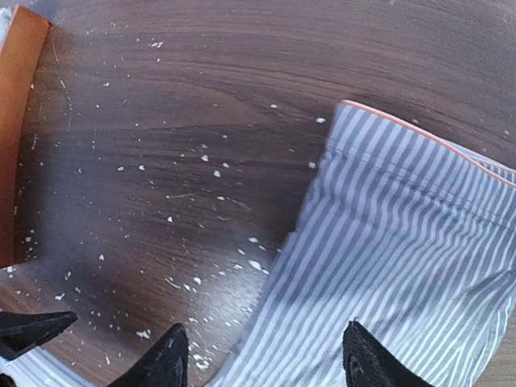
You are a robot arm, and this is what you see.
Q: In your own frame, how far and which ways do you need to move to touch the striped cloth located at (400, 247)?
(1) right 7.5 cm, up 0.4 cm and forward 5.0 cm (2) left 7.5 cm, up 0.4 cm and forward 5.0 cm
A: 1
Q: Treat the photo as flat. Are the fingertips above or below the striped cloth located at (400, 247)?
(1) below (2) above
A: 1
